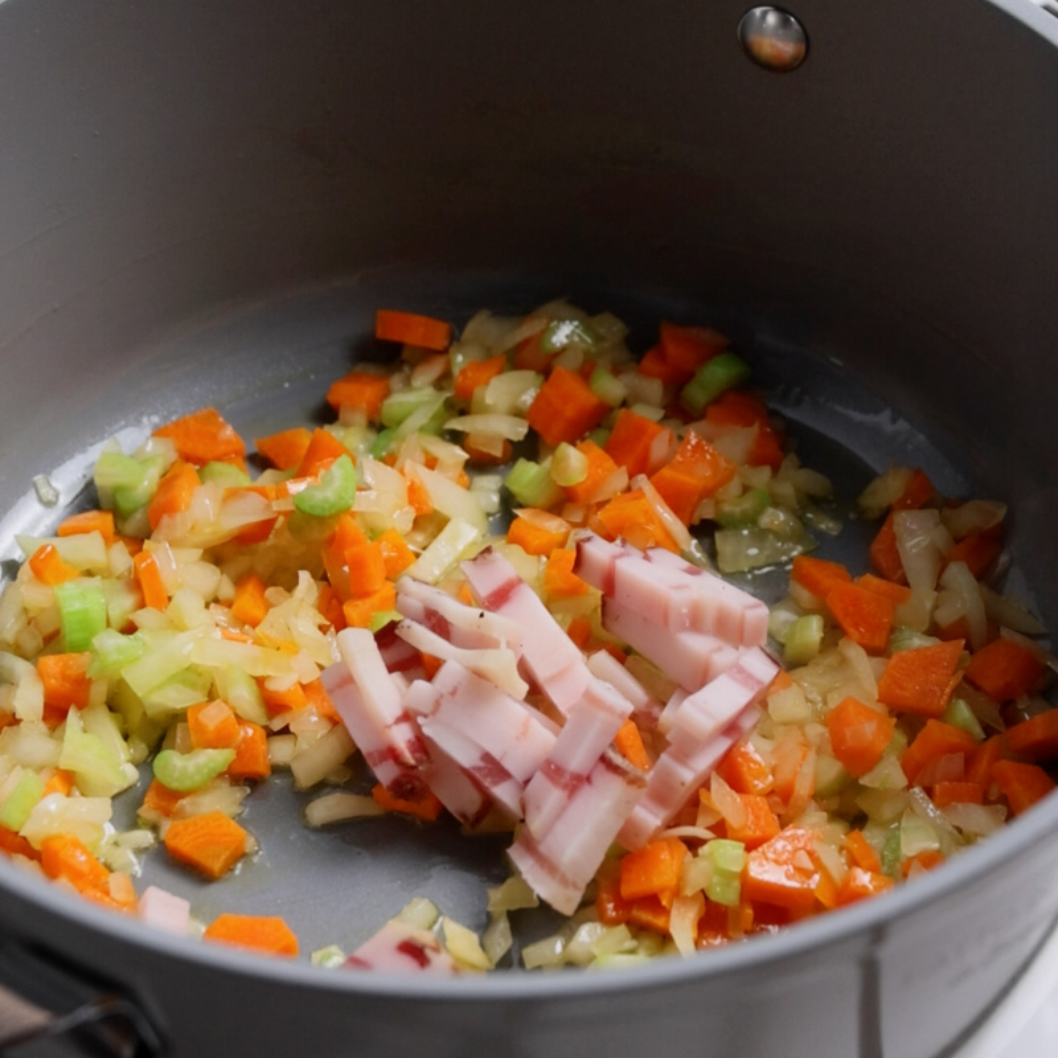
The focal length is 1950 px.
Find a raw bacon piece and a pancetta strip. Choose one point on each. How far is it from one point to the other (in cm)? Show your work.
Raw bacon piece: at (579, 833), depth: about 34.0 cm
Pancetta strip: at (574, 754), depth: about 34.5 cm
Difference across the image: about 1.3 cm
Depth difference = 34.5 - 34.0 = 0.5 cm
Straight-line distance = sqrt(difference across the image^2 + depth difference^2) = sqrt(1.3^2 + 0.5^2) = 1.4 cm
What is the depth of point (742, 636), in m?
0.367
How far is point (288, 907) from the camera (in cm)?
35.6
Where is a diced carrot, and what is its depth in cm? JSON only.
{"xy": [254, 934], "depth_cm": 34.4}
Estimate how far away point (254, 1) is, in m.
0.402
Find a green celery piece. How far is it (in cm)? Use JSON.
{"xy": [191, 767], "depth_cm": 36.3}
